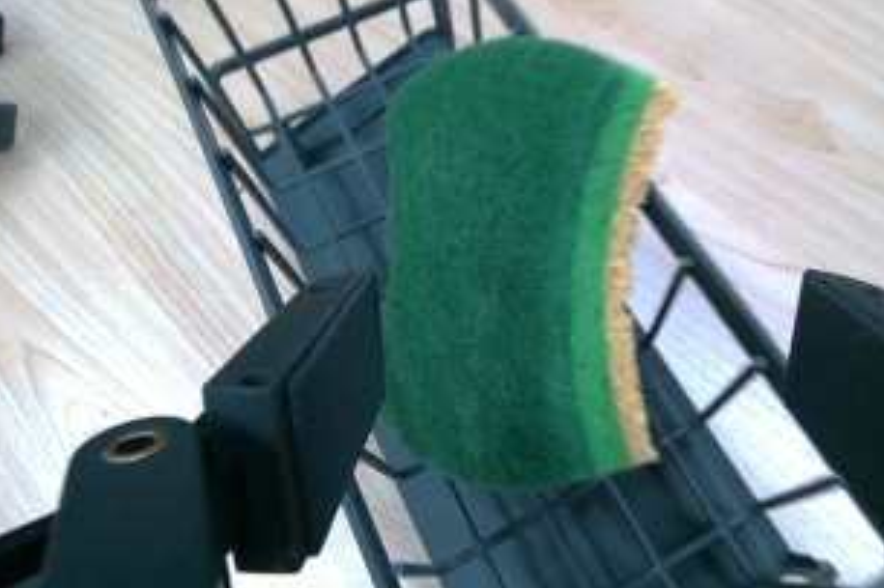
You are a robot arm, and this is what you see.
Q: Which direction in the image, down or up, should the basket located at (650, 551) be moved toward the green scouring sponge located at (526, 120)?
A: up
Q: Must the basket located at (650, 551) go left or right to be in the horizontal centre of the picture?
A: left
